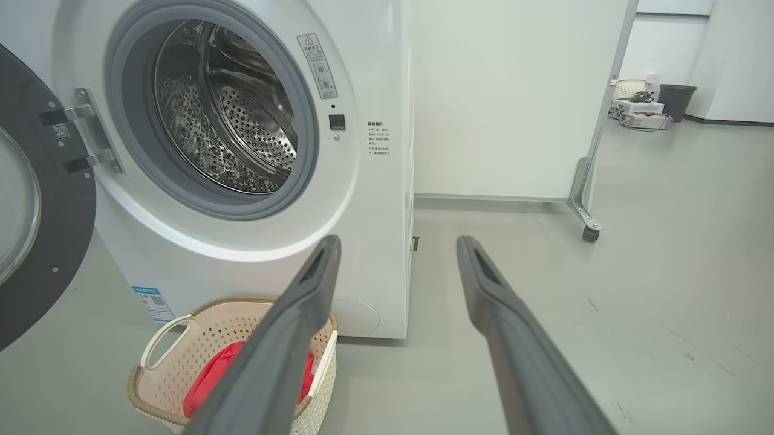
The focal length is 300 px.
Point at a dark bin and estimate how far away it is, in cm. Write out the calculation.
Location: (674, 99)
Edges: (660, 92), (688, 105)
Size in the image = √((688 − 660)² + (105 − 92)²) = 31 px
True size ≈ 26.5 cm
Depth = focal length × true size / size in the image = 300 × 26.5 / 31 = 256.5 cm
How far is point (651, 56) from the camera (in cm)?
264.6
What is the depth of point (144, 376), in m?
0.441
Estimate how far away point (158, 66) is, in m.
0.502
